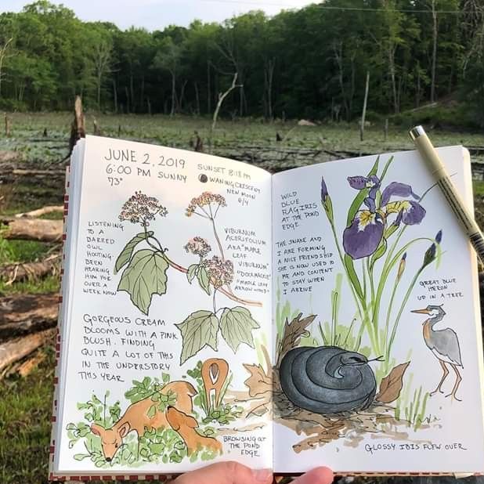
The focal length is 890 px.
* **the journal left page at [164, 312] distance to camera (cm):** 59.3
* **direct distance the black drawing pen at [461, 210]–pixel [279, 383] (cm):** 17.0
* **depth at the black drawing pen (cm):** 60.1
* **point-to-point distance the open sketchbook at [266, 318]–the journal left page at [164, 312] (cm):** 7.1
* **camera range to the open sketchbook (cm):** 61.4
* **line length the journal right page at [376, 320] to pixel [452, 435] (cm):** 9.2
